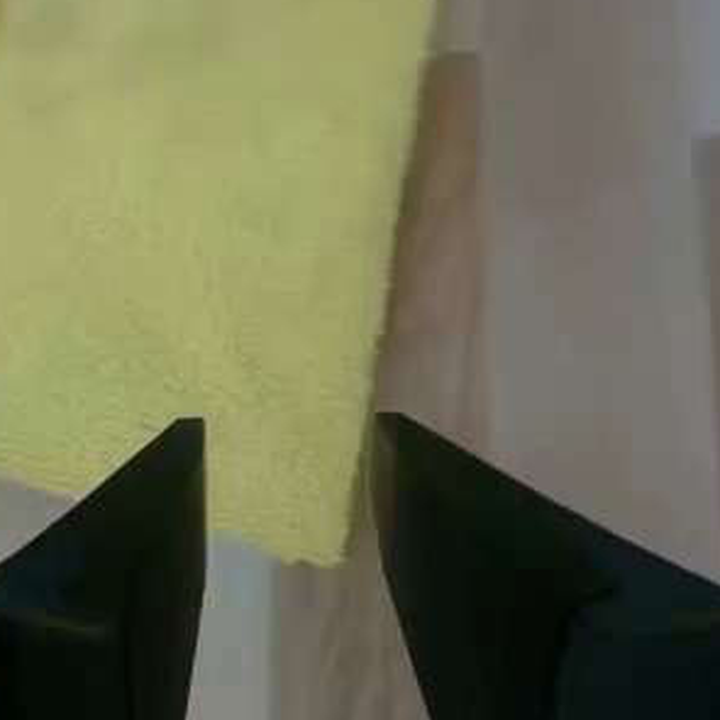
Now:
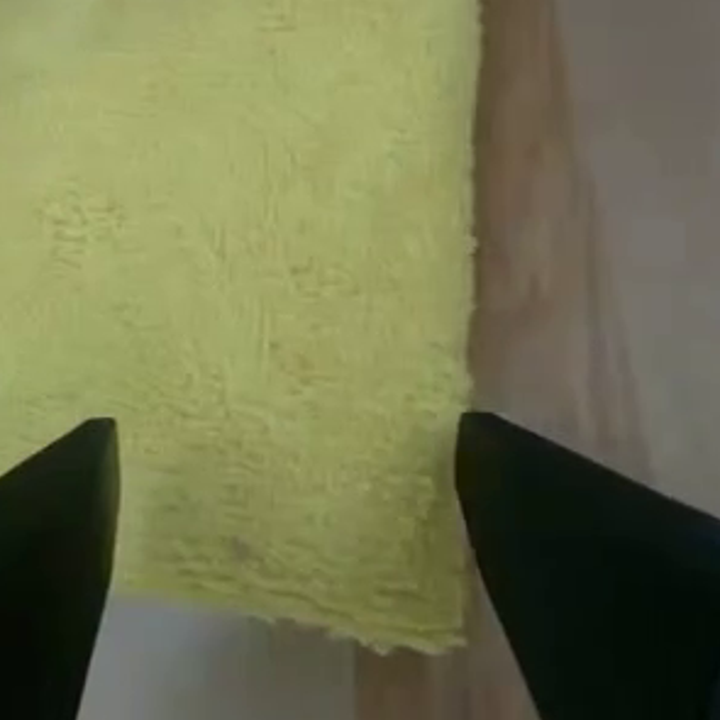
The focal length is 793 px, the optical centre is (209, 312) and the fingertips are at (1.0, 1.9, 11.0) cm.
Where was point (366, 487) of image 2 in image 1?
[290, 455]
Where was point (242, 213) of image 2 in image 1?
[222, 244]
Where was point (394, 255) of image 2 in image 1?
[327, 292]
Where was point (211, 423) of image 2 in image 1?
[187, 398]
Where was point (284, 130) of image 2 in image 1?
[258, 182]
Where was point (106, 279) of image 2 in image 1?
[118, 279]
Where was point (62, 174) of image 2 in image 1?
[89, 190]
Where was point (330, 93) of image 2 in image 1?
[296, 158]
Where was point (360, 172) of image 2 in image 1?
[310, 224]
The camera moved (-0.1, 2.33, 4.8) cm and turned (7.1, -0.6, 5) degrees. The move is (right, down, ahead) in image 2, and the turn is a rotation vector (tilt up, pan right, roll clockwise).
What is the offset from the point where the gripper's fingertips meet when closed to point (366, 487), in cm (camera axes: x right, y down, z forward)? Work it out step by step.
Same point in image 1: (290, 455)
Lens distortion: small
Without the rotation = (290, 455) rotated by (-7.1, 0.6, -5) degrees = (318, 551)
Disparity in y = 551 - 487 = 64 px
Pixels from centre = 551 - 312 = 239 px
Depth = (focal length × move down - pixels from centre × move ahead) / disparity = (793 × 2.33 - 239 × 4.8) / 64 = (1847.69 - 1147.2) / 64 = 700.49 / 64 = 10.9 cm
Right of the camera = (x - centre x) × depth / focal length = (366 - 209) × 10.9 / 793 = 2.2 cm
Down from the camera = (y - centre y) × depth / focal length = (487 - 312) × 10.9 / 793 = 2.4 cm
Offset = (right, down, depth) - fingertips = (2.2, 2.4, 10.9) - (1.0, 1.9, 11.0) = (1.2, 0.5, -0.1) cm
Would the fingertips close on that exact spot? yes
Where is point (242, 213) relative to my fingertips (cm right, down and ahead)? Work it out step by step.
Same point in image 1: (222, 244)
Lens distortion: small
Without the rotation = (222, 244) rotated by (-7.1, 0.6, -5) degrees = (229, 341)
Disparity in y = 341 - 213 = 128 px
Pixels from centre = 341 - 312 = 29 px
Depth = (focal length × move down - pixels from centre × move ahead) / disparity = (793 × 2.33 - 29 × 4.8) / 128 = (1847.69 - 139.2) / 128 = 1708.49 / 128 = 13.3 cm
Right of the camera = (x - centre x) × depth / focal length = (242 - 209) × 13.3 / 793 = 0.6 cm
Down from the camera = (y - centre y) × depth / focal length = (213 - 312) × 13.3 / 793 = -1.7 cm
Offset = (right, down, depth) - fingertips = (0.6, -1.7, 13.3) - (1.0, 1.9, 11.0) = (-0.4, -3.6, 2.3) cm
Would the fingertips close on that exact spot? no
